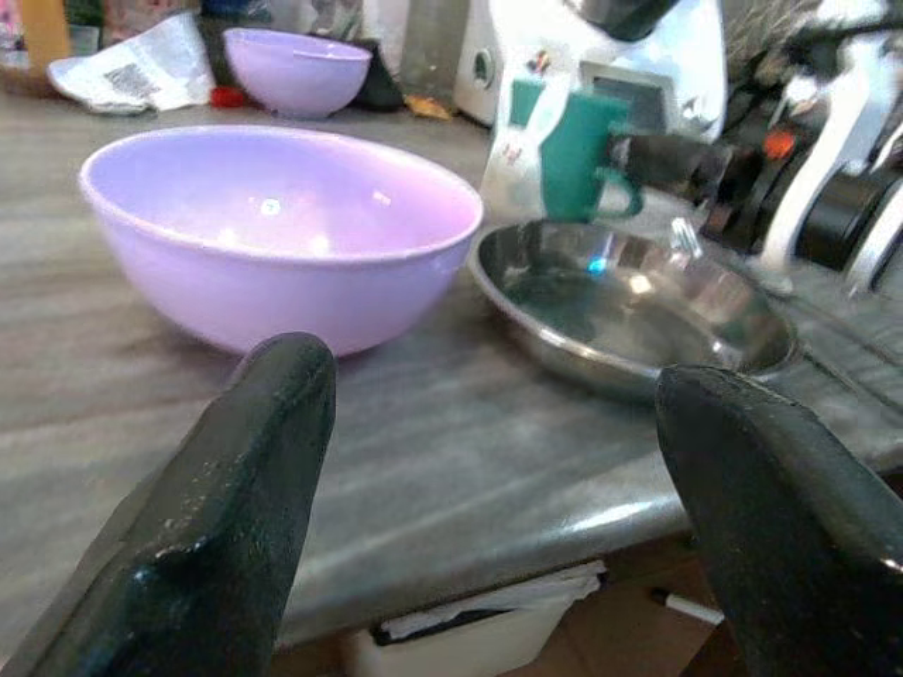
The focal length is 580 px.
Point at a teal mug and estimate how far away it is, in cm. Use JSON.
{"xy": [574, 175], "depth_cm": 32.8}
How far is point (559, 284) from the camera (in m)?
0.315
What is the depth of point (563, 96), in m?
0.308
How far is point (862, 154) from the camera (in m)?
0.240
